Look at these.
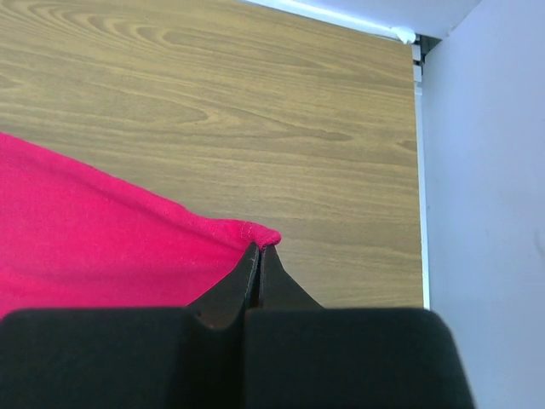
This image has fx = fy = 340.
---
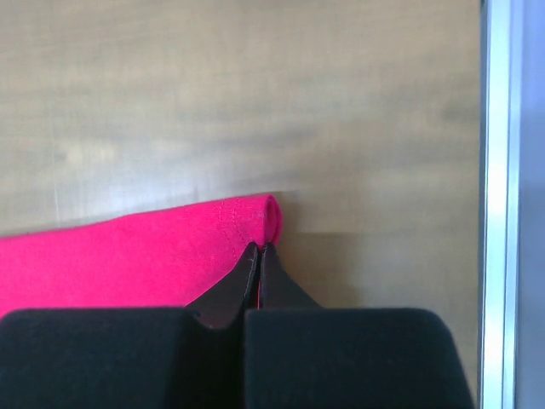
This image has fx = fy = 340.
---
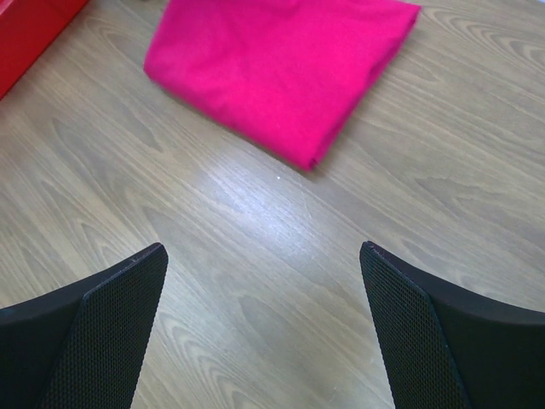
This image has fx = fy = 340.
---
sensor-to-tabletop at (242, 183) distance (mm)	368
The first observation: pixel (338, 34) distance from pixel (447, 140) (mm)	161
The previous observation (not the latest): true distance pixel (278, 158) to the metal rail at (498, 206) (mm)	103
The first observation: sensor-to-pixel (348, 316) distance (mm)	34
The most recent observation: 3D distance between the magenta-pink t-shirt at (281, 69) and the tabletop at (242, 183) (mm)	143
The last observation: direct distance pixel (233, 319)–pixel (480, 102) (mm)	329
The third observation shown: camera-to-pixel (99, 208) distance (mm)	402
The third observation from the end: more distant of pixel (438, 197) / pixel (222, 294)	pixel (438, 197)
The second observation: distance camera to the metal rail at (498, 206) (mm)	151
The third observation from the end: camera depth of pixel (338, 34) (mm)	352
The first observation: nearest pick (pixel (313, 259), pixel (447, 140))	pixel (313, 259)
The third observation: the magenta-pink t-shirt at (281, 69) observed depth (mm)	387
